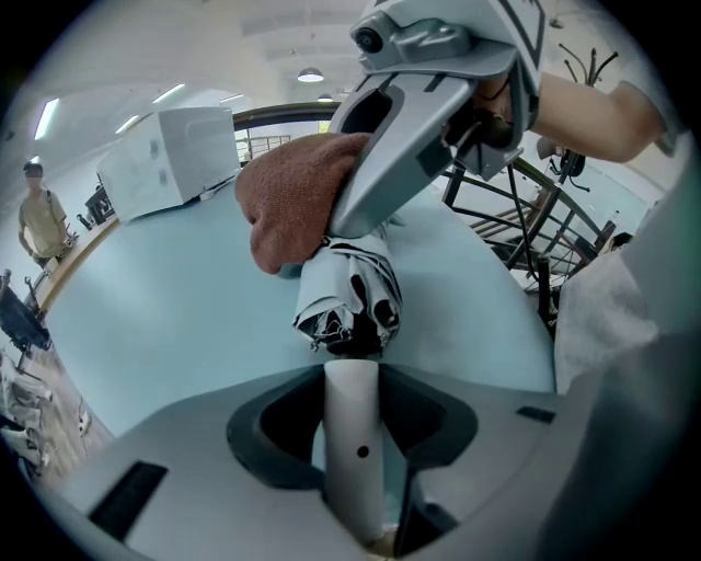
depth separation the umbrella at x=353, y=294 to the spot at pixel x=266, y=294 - 62mm
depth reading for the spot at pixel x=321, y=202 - 85mm
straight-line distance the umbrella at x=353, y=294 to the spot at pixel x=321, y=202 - 54mm
